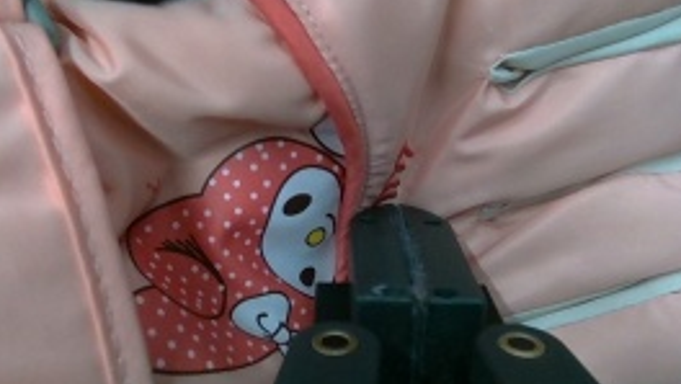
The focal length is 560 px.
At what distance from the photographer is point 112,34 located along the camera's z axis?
0.08 metres

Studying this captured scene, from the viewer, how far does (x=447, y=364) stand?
71 millimetres

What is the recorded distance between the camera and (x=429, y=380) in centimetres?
7.1

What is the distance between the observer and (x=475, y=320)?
0.07 metres

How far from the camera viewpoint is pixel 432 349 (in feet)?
0.23

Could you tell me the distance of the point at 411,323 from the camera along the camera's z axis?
0.231 ft

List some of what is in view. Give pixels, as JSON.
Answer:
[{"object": "top glove", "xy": [566, 96]}]
